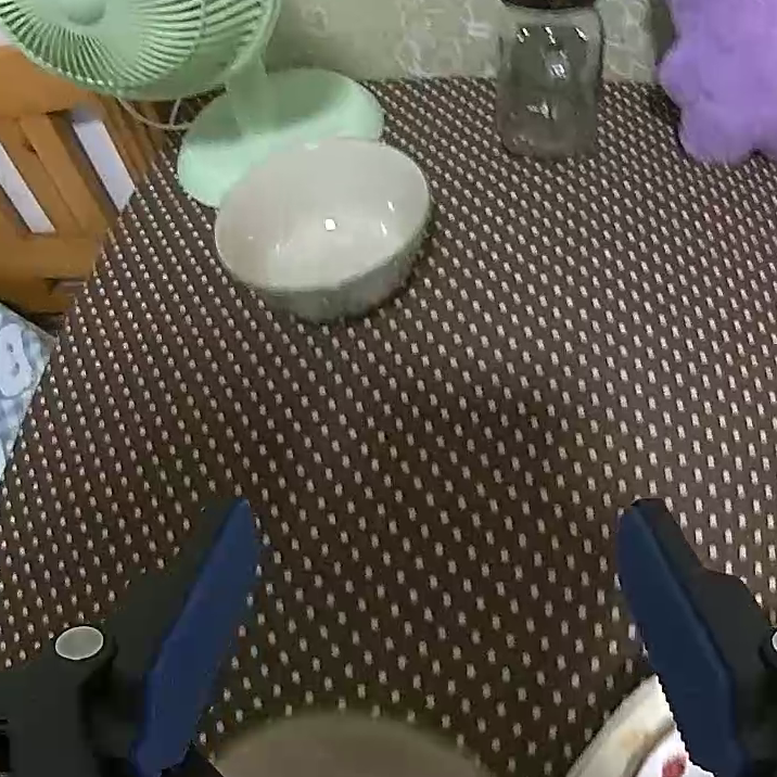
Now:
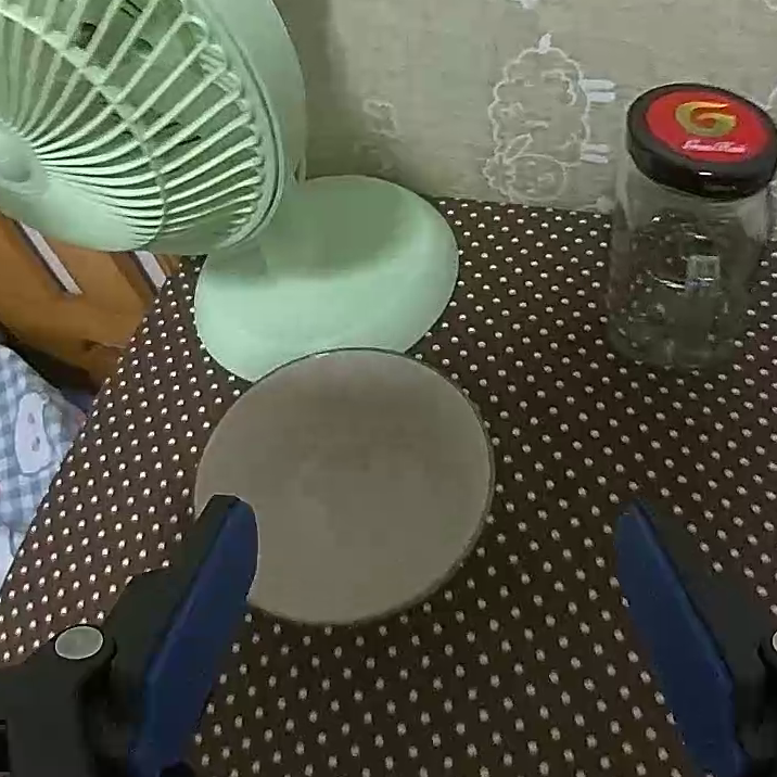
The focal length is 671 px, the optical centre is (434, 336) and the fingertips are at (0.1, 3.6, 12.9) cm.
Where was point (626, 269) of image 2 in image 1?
[506, 86]
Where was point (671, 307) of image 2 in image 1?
[541, 104]
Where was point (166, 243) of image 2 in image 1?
[191, 69]
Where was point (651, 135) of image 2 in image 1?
out of view
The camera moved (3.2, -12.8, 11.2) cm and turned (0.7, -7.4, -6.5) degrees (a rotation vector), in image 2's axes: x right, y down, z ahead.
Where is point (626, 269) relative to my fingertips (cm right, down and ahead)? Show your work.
Same point in image 1: (506, 86)
Lens distortion: too large to triangulate
Depth by eye ≈ 31.0 cm
Right of the camera ≈ 9.2 cm
Down from the camera ≈ -3.2 cm
From the fingertips = (right, down, depth) - fingertips = (9.2, -3.2, 31.0) - (0.1, 3.6, 12.9) = (9.1, -6.8, 18.1) cm
Between the fingers? no
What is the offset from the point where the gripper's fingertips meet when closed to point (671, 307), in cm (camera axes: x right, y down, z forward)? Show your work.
Same point in image 1: (541, 104)
Lens distortion: too large to triangulate
Depth by eye ≈ 30.0 cm
Right of the camera ≈ 11.1 cm
Down from the camera ≈ -1.4 cm
From the fingertips = (right, down, depth) - fingertips = (11.1, -1.4, 30.0) - (0.1, 3.6, 12.9) = (11.0, -5.0, 17.1) cm
Between the fingers? no
